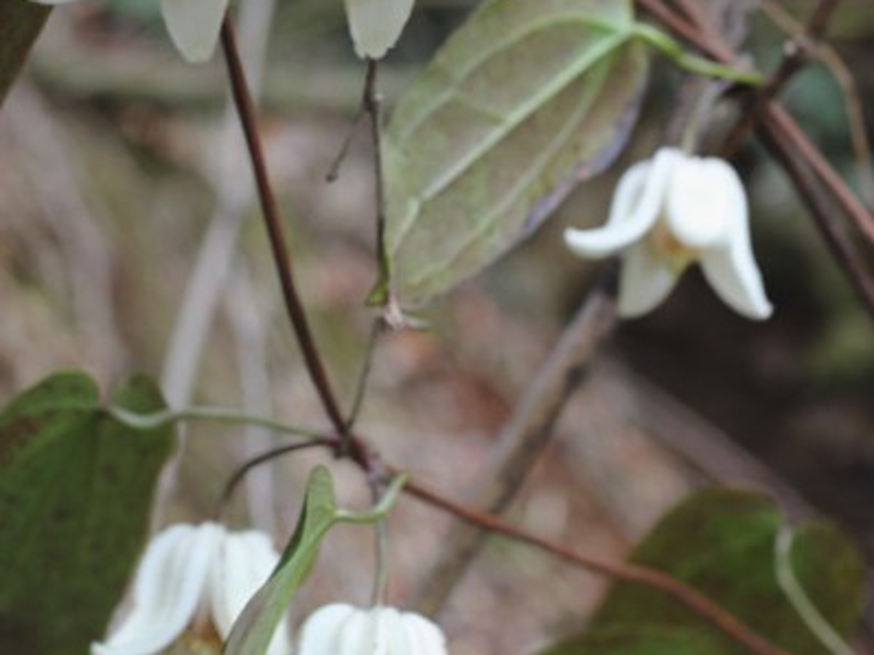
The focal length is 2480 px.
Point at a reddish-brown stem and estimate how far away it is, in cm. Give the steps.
Location: (279, 235)
Opposite edges: (222, 25), (340, 445)
Size in the image = sqrt((340 - 222)^2 + (445 - 25)^2) = 436 px
Physical size: about 5.1 cm
Depth = focal length * physical size / size in the image = 2480 * 5.1 / 436 = 29.0 cm
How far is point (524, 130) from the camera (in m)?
0.324
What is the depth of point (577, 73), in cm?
32.7
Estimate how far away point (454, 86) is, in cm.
31.8
